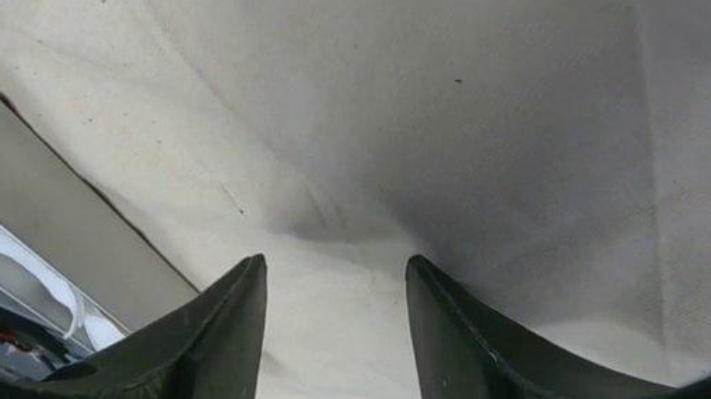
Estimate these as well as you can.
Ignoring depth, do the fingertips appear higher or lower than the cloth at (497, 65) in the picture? lower
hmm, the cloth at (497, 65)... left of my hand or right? right
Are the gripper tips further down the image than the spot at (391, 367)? no
